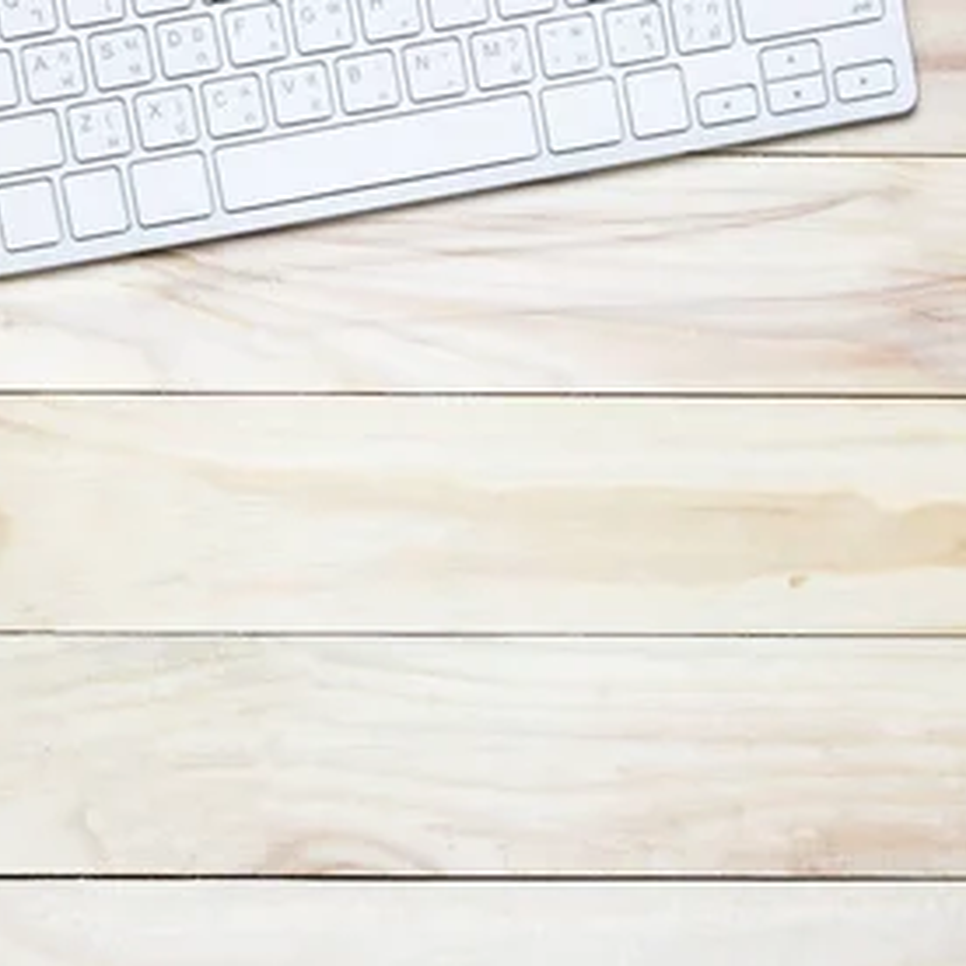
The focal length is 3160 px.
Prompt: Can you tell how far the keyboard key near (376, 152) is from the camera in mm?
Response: 859 millimeters

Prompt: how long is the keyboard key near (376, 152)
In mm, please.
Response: 86 millimeters

